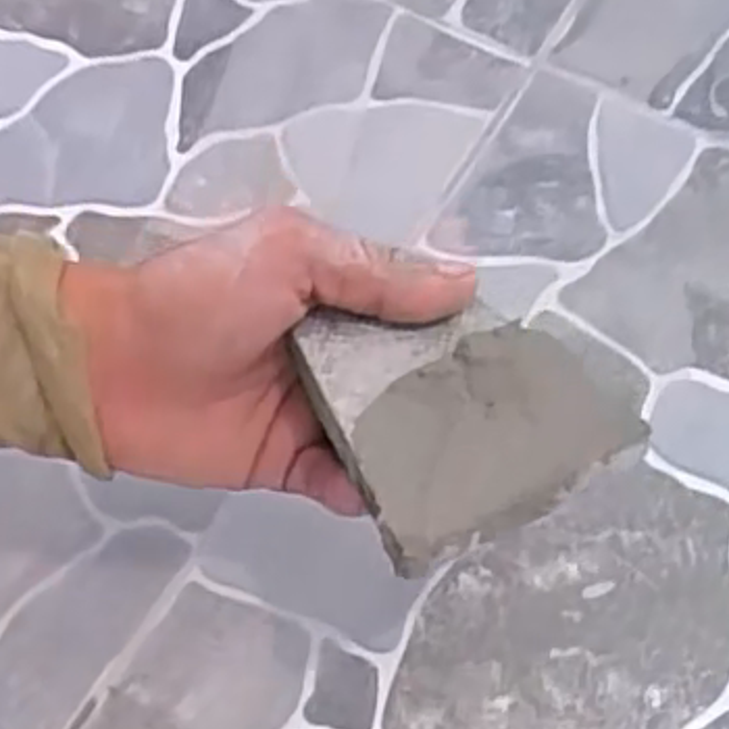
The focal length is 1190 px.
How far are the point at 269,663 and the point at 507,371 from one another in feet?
0.59

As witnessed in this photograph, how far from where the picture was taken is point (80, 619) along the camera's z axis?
484 mm

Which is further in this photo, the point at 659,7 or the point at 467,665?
the point at 659,7

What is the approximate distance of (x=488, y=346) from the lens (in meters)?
0.36

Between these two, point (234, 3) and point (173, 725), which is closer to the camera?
point (173, 725)

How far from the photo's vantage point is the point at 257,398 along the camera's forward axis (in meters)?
0.40

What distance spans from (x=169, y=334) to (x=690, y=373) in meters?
0.26

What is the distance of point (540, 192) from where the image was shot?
56.7 centimetres

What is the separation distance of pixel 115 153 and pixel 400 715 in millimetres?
311

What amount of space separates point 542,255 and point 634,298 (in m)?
0.05

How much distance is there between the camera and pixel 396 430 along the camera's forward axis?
13.94 inches

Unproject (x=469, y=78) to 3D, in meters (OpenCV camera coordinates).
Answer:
(0.052, -0.138, 0.606)

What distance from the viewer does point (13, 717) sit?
0.47 meters

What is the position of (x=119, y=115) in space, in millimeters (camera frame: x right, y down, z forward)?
(-118, -118, 600)

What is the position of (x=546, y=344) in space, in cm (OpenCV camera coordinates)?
(5.6, -0.5, 36.7)

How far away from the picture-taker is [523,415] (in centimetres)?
35.6

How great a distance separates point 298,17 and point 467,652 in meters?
0.34

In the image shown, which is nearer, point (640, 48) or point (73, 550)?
point (73, 550)

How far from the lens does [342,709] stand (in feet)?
1.50

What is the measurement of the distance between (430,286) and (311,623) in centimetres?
17.4

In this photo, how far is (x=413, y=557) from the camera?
0.32m
